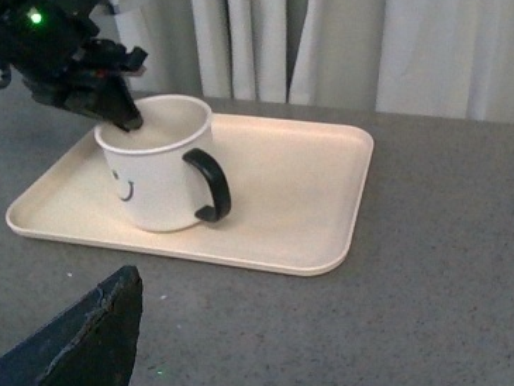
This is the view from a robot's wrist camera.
1. Is the mug leftward or rightward of the gripper? Tell me briefly.
Left, judging by the image.
2. Forward distance along the approach axis, fingertips to the mug? Tell me briefly.
About 295 millimetres.
